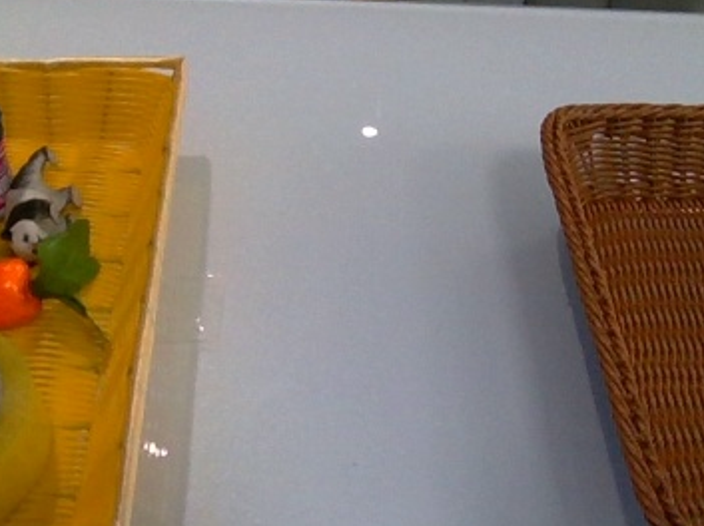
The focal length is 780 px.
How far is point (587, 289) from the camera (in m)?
0.451
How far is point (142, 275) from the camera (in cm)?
46.0
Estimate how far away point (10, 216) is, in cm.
52.8
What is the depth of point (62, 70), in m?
0.593
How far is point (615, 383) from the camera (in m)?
0.406
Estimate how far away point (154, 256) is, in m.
0.462
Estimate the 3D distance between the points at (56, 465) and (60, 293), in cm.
11.3
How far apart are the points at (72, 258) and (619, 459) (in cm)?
35.4
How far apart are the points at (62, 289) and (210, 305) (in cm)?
9.7
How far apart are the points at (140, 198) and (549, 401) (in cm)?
30.1
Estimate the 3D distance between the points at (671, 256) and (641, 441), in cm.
20.3
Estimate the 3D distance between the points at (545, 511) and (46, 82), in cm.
48.0
